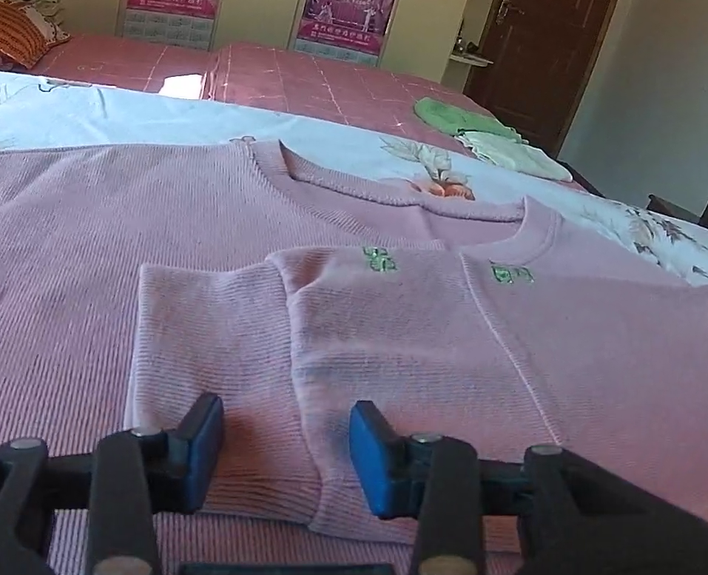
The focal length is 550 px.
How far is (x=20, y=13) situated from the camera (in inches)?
47.74

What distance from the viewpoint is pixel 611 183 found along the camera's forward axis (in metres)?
3.049

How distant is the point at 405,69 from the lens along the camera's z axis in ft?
7.803

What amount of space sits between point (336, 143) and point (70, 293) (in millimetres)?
223

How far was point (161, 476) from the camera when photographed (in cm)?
9.4

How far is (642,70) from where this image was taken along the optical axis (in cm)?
276.3

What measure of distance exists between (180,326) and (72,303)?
38 millimetres

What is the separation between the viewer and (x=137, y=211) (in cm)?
22.5

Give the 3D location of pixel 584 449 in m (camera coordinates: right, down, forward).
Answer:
(0.087, 0.059, 0.187)

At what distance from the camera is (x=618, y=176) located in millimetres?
2991

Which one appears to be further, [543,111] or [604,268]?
[543,111]

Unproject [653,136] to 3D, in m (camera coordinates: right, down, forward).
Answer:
(1.719, -0.835, 2.717)

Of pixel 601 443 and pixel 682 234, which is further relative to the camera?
pixel 682 234

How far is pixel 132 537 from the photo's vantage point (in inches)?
2.47

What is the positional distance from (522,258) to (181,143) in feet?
0.658

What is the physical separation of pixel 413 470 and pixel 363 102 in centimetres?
140.5

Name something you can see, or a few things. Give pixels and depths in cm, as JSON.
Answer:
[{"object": "pink sweater", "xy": [4, 314], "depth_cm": 15.3}]

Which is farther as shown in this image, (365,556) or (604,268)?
(604,268)
